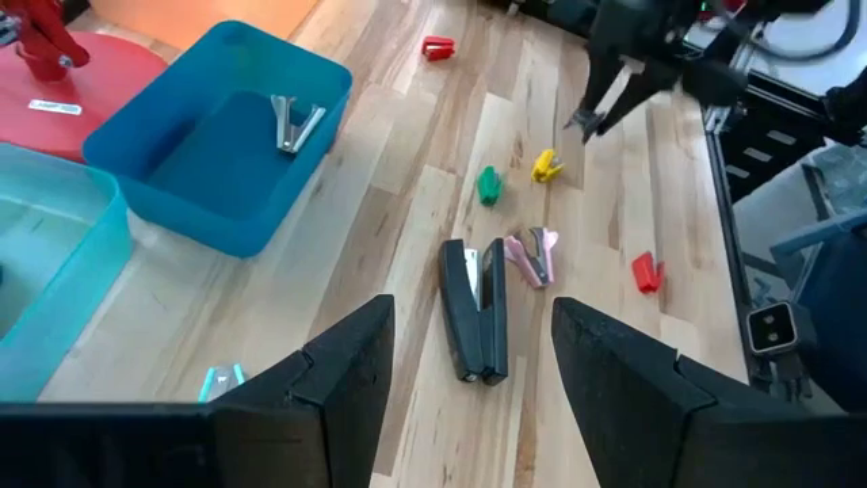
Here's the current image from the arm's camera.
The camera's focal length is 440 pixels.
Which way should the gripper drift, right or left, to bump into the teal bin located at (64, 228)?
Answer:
Left.
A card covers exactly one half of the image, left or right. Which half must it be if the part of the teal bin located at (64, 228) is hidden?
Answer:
Left.
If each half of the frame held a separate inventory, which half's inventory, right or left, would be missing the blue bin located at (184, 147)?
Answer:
Right.
